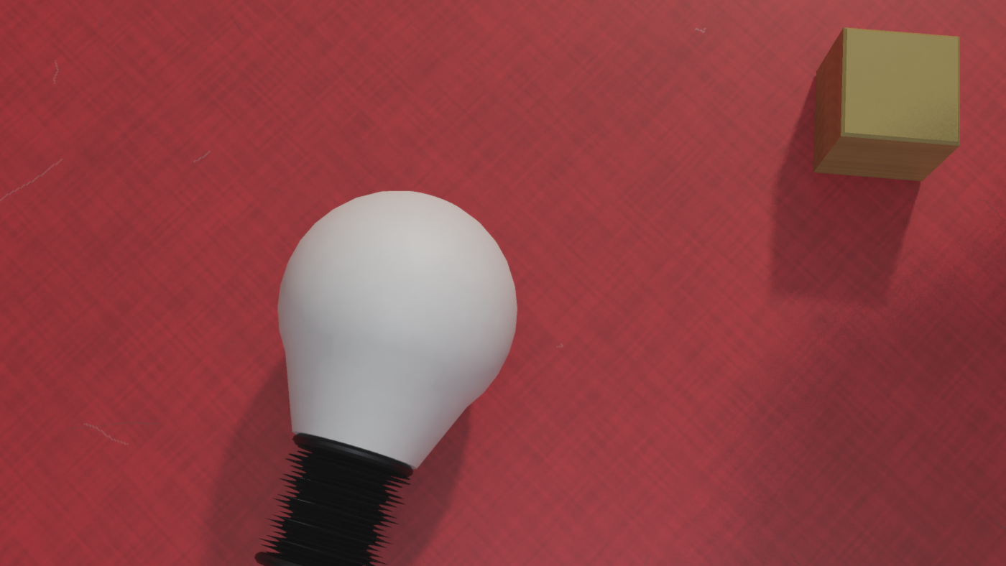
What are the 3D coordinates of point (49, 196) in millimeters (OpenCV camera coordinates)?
(-105, -20, 283)

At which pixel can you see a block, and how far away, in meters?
(887, 104), 0.261 meters

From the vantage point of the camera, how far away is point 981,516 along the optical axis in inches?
10.43

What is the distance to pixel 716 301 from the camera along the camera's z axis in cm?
27.6

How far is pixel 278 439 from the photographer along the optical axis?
0.269 metres

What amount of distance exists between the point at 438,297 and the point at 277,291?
6.2 centimetres

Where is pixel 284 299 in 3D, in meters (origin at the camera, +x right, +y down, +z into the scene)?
(-0.043, 0.003, 0.240)

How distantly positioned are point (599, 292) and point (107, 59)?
13.0cm

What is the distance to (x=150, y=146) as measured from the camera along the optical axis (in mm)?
285

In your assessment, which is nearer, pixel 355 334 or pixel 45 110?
pixel 355 334

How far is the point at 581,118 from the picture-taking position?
0.287 meters

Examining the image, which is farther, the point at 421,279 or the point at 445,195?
the point at 445,195

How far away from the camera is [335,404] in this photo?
231 mm

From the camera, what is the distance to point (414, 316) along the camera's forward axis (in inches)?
8.95

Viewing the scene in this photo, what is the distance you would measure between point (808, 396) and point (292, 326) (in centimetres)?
11.5

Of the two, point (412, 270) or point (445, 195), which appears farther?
point (445, 195)

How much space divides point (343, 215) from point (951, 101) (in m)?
0.132

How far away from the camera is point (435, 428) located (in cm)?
23.9
